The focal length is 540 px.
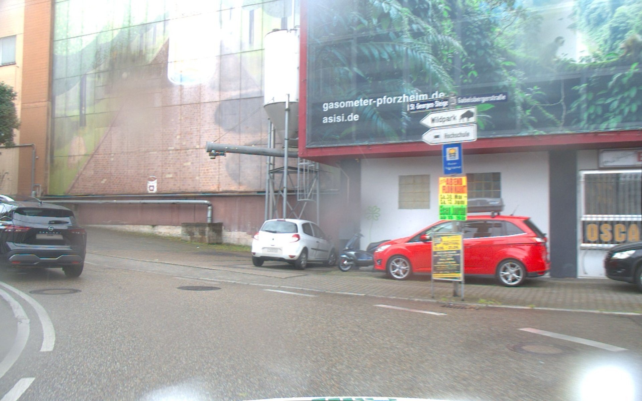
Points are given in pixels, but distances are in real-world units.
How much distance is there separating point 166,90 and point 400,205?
1832 cm

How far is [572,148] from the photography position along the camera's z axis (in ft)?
47.4

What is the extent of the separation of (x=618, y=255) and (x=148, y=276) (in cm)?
1084

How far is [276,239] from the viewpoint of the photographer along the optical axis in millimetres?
16482

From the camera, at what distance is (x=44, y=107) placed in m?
33.6

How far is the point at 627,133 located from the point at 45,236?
43.8 feet

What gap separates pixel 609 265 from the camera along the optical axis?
1236 centimetres

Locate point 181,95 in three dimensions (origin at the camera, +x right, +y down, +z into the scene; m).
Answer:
(-7.92, -5.32, 29.44)

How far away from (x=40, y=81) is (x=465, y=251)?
3067 cm

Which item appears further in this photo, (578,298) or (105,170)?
(105,170)

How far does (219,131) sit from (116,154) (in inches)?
282

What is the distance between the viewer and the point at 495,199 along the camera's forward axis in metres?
13.7

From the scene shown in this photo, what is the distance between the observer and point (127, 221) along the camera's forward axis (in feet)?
99.7

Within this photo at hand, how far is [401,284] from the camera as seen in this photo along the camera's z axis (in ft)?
41.5

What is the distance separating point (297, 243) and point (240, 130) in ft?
42.4

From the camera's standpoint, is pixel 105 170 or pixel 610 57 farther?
pixel 105 170

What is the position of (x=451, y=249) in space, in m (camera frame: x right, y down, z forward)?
(2.52, 1.01, 10.89)

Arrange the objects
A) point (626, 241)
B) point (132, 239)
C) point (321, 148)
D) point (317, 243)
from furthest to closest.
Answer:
point (132, 239)
point (317, 243)
point (321, 148)
point (626, 241)

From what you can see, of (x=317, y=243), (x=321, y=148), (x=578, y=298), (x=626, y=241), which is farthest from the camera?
(x=317, y=243)

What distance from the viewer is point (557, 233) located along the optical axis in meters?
12.5

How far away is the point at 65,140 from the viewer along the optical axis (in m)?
33.0

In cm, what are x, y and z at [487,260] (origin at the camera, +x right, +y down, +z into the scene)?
(394, 147, 1317)
